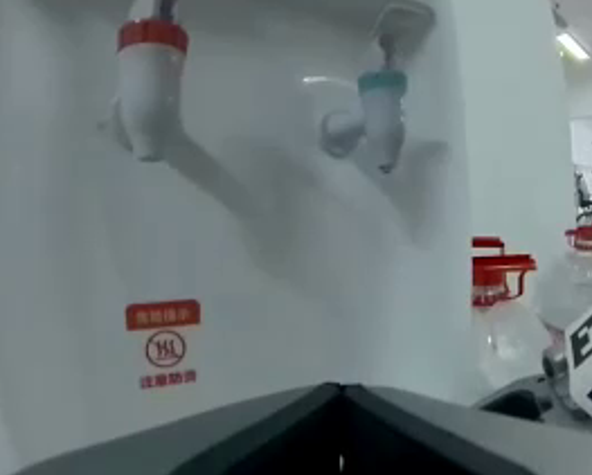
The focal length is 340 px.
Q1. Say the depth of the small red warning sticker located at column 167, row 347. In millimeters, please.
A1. It's 159 mm away.

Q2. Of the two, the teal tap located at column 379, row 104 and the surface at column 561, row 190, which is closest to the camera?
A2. the teal tap located at column 379, row 104

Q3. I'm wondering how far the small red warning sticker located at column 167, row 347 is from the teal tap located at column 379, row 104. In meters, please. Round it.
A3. Around 0.16 m, point to point.

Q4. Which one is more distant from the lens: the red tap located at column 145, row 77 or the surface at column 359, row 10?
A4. That's the surface at column 359, row 10.

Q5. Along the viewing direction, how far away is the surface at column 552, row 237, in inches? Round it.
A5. It's 35 in away.

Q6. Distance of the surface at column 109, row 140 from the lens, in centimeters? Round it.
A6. Somewhere near 14 cm.

